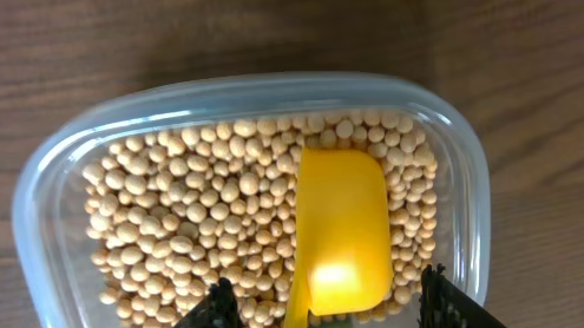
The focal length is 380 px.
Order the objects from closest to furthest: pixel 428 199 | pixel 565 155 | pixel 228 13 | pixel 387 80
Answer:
1. pixel 387 80
2. pixel 428 199
3. pixel 228 13
4. pixel 565 155

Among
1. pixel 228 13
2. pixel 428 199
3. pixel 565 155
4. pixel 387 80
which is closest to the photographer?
pixel 387 80

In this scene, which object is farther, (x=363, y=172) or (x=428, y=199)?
(x=428, y=199)

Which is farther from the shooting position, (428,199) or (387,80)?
(428,199)

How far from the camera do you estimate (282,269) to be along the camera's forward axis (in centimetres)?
15.4

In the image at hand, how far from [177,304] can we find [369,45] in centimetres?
14.6

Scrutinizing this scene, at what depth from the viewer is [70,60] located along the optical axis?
7.32 inches

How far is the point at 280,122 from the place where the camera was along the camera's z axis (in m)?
0.142

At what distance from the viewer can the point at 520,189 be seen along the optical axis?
210 millimetres

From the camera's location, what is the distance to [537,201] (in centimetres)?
21.2

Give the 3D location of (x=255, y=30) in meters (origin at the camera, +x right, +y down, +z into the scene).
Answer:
(-0.017, -0.064, 0.186)

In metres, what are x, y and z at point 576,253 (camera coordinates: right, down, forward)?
(0.175, 0.055, 0.221)

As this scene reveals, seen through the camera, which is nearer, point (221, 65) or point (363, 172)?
point (363, 172)

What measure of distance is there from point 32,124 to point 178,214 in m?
0.103

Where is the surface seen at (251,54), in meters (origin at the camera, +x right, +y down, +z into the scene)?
(-0.019, -0.053, 0.188)

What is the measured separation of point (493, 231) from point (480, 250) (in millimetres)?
91

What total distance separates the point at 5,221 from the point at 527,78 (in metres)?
0.281

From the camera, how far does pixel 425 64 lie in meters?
0.192

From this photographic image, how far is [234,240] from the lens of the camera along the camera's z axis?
14.5 centimetres

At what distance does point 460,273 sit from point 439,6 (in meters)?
0.128

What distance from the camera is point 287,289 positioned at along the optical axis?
0.156m

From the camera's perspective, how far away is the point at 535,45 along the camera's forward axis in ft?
0.631

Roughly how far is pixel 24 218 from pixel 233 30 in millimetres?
116
